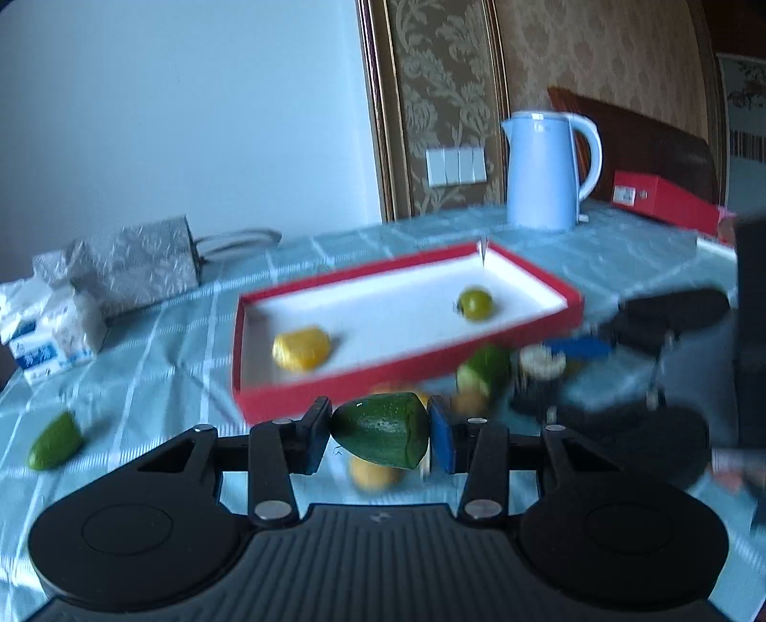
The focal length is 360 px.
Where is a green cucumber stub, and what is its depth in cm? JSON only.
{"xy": [384, 428], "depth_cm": 12.5}
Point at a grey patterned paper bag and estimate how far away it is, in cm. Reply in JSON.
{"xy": [137, 266], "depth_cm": 45.9}
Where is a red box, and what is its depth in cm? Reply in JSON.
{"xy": [647, 195], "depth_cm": 63.5}
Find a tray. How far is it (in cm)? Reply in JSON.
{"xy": [389, 316], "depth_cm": 37.2}
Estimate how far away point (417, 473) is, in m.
0.198
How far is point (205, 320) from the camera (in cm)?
41.5
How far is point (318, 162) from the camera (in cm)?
76.3
